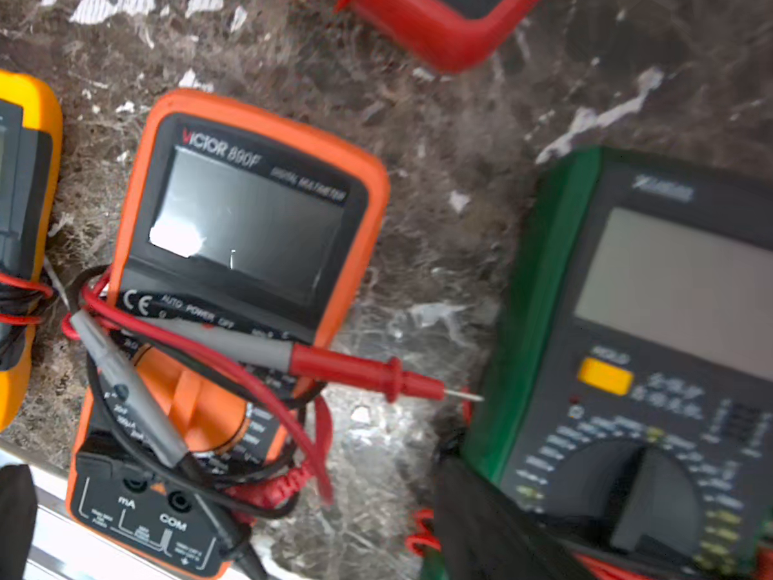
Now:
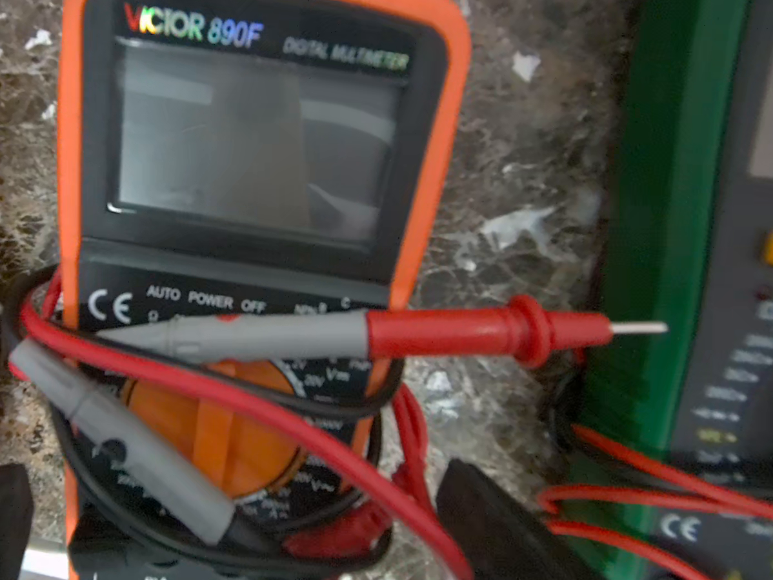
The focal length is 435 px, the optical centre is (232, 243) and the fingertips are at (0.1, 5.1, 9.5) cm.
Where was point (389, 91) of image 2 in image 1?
[331, 212]
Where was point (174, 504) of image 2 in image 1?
[151, 438]
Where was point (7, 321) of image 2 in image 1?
[65, 294]
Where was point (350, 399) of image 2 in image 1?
[280, 396]
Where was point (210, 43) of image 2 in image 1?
[228, 160]
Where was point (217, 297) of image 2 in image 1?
[205, 312]
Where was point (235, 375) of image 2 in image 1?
[210, 359]
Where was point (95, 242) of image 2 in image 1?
[136, 259]
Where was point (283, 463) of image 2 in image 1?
[228, 435]
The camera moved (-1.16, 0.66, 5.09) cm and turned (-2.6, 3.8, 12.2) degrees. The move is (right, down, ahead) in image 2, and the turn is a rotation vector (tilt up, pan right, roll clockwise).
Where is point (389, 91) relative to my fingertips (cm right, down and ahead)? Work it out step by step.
Match in image 1: (331, 212)
Lens distortion: small
With the camera's turn undone = (331, 212) rotated by (2.6, -3.8, -12.2) degrees = (291, 176)
Shift in x = 291 - 389 = -98 px
Pixels from centre = 291 - 232 = 59 px
Depth = (focal length · move right - pixels from centre · move ahead) / shift = (435 · (-1.16) - 59 · 5.09) / (-98) = (-504.6 - 300.31) / (-98) = -804.91 / (-98) = 8.2 cm
Right of the camera ≈ 3.0 cm
Down from the camera ≈ -2.7 cm
From the fingertips = (right, down, depth) - fingertips = (3.0, -2.7, 8.2) - (0.1, 5.1, 9.5) = (2.9, -7.8, -1.3) cm
Is that point where the fingertips would close? no
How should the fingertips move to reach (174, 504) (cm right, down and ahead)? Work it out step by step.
Match in image 1: (151, 438)
Lens distortion: small
With the camera's turn undone = (151, 438) rotated by (2.6, -3.8, -12.2) degrees = (164, 432)
Shift in y = 432 - 504 = -72 px
Pixels from centre = 432 - 243 = 189 px
Depth = (focal length · move down - pixels from centre · move ahead) / shift = (435 · 0.66 - 189 · 5.09) / (-72) = (287.1 - 962.01) / (-72) = -674.91 / (-72) = 9.4 cm
Right of the camera ≈ -1.2 cm
Down from the camera ≈ 5.3 cm
From the fingertips = (right, down, depth) - fingertips = (-1.2, 5.3, 9.4) - (0.1, 5.1, 9.5) = (-1.3, 0.2, -0.1) cm
Is that point where the fingertips would close? yes
